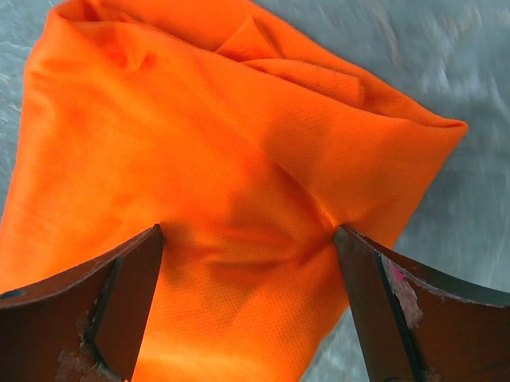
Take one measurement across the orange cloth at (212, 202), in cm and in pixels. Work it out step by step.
Actual span ≈ 18.1 cm
Edge pixels: (24, 95), (340, 275)
Span in pixels = √((340 - 24)² + (275 - 95)²) = 364 px
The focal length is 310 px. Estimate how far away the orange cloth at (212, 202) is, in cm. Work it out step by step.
Distance from the camera = focal length · actual span / span in pixels = 310 · 18.1 / 364 = 15.4 cm
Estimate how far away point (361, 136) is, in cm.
12.9
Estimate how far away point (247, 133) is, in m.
0.14
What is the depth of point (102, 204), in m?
0.16
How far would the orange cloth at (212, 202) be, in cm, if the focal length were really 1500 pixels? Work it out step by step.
Distance from the camera = focal length · actual span / span in pixels = 1500 · 18.1 / 364 = 74.6 cm
